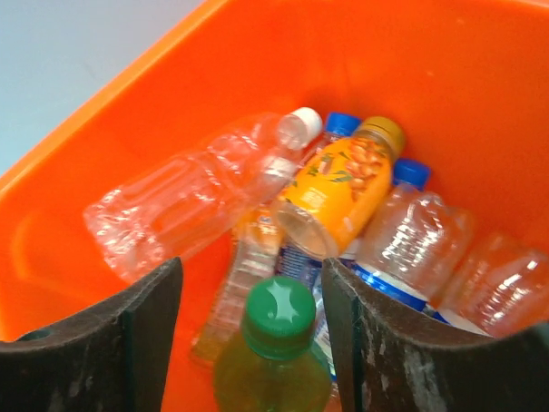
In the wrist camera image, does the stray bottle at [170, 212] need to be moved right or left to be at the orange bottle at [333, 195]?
right
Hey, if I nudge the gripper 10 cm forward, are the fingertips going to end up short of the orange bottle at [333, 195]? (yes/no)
no
